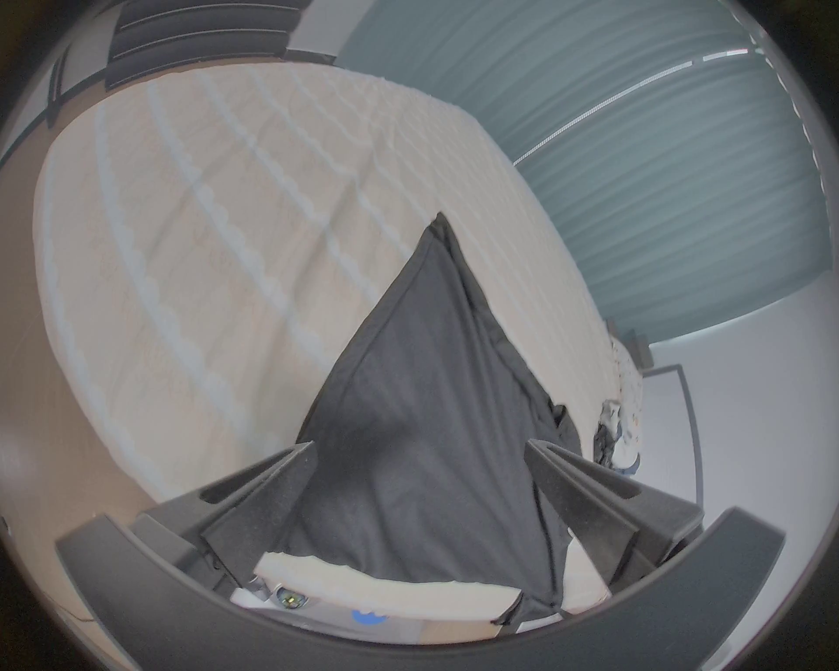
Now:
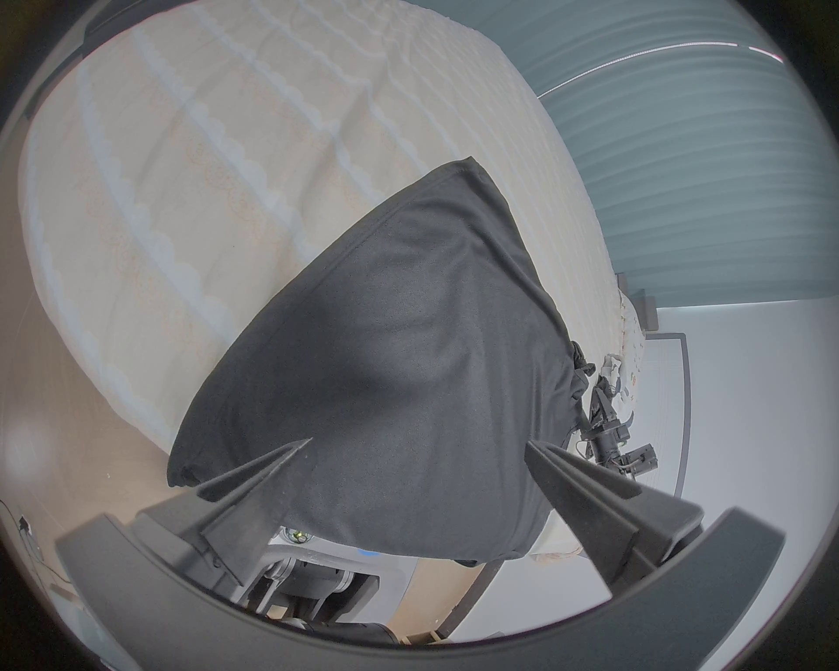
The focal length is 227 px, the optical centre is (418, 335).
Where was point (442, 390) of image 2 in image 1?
[430, 460]
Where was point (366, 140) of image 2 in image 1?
[353, 228]
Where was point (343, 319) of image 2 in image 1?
[332, 396]
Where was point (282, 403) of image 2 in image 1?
hidden
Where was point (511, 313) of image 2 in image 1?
[497, 378]
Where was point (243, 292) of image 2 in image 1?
[241, 370]
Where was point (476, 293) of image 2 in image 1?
[460, 364]
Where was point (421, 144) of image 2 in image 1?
[404, 228]
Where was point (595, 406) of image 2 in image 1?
[598, 455]
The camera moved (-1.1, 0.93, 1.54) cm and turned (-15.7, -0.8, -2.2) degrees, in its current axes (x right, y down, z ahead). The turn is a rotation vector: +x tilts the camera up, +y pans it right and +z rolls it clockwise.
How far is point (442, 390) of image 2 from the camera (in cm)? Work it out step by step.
Match in image 1: (430, 460)
Lens distortion: too large to triangulate
Estimated depth ≈ 20.1 cm
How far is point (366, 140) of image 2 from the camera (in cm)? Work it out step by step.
Match in image 1: (353, 228)
Lens distortion: too large to triangulate
Estimated depth ≈ 16.0 cm
